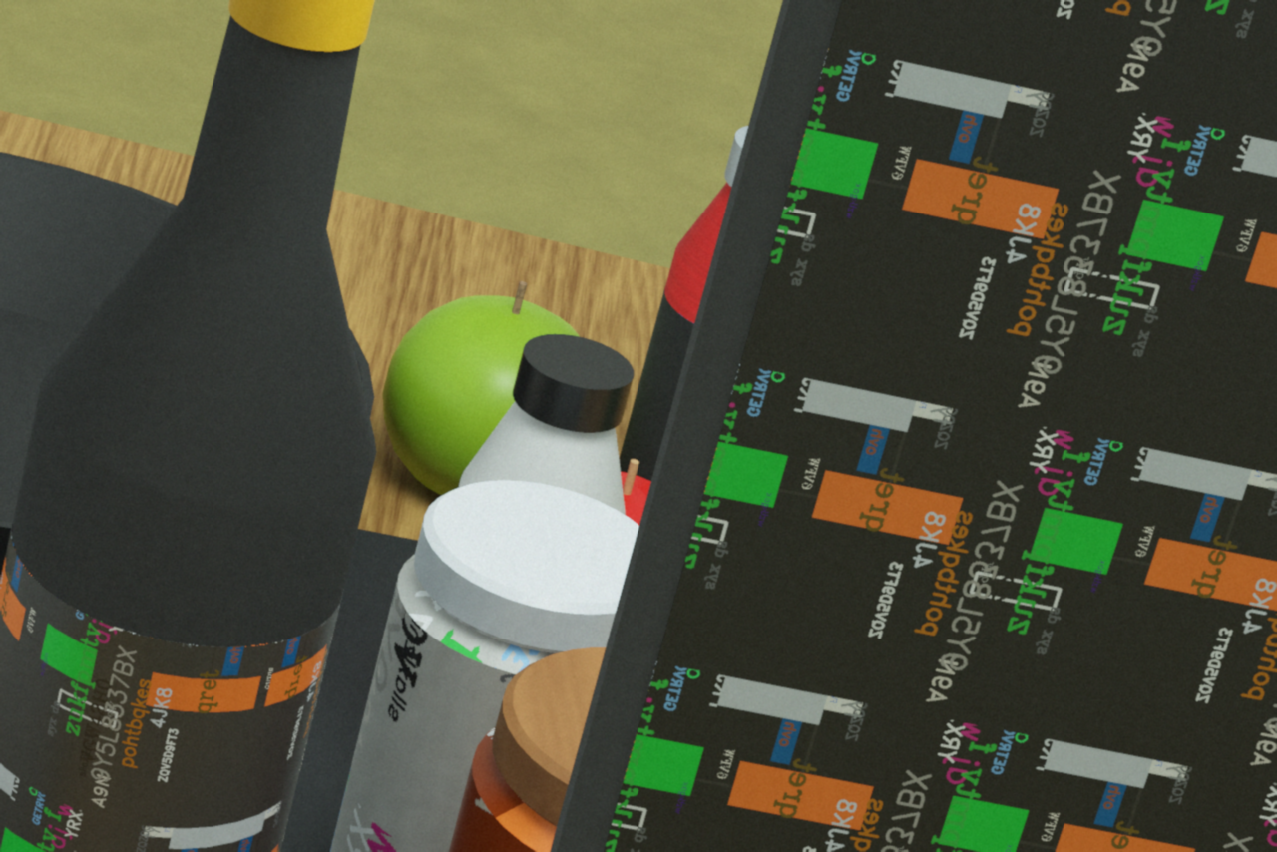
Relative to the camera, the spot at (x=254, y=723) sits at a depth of 101.2 centimetres.
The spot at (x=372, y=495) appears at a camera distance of 139.5 centimetres.
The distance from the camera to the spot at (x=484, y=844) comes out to 104.6 centimetres.
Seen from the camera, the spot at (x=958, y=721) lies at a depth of 87.4 centimetres.
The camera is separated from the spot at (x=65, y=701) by 100.5 centimetres.
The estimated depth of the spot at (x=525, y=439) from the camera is 119.2 centimetres.
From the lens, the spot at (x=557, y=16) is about 370.0 centimetres away.
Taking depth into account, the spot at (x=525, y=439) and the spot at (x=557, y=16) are 253.1 centimetres apart.
